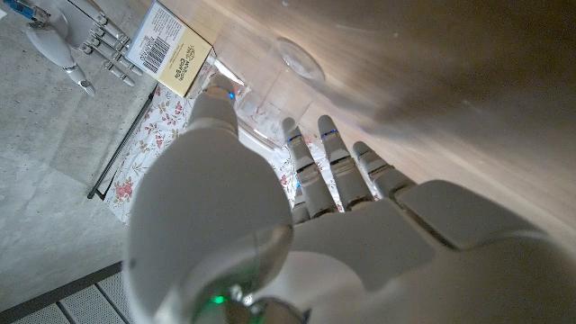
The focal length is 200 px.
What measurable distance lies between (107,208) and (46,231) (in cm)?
24.7

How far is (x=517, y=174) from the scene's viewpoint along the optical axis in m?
0.095

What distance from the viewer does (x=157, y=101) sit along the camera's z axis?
0.929 metres

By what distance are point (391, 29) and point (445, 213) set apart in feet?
0.193

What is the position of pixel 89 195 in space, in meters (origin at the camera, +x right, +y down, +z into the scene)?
(-1.020, 0.138, 1.050)

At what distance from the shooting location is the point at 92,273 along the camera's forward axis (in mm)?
1400

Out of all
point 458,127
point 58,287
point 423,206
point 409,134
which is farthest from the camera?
point 58,287

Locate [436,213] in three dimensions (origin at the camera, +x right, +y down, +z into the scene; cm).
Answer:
(4.7, 1.3, 6.1)

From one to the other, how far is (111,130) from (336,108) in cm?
117.3

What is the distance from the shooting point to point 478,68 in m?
0.061

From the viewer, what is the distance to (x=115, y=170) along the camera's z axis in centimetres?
101.7

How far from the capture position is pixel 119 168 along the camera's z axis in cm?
99.8

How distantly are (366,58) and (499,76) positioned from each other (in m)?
0.048

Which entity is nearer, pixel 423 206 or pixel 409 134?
pixel 423 206

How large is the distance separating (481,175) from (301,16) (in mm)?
133

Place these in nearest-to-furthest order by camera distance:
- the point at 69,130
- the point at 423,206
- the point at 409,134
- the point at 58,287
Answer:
the point at 423,206 < the point at 409,134 < the point at 69,130 < the point at 58,287

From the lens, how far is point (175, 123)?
0.919 m

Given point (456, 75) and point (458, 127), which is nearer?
point (456, 75)

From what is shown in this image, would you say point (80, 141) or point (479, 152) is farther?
point (80, 141)

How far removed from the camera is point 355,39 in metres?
0.086

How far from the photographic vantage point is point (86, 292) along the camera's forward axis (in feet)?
4.260

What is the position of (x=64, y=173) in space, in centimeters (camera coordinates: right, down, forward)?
(-99.3, 2.5, 90.5)

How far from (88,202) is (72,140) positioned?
38.8cm
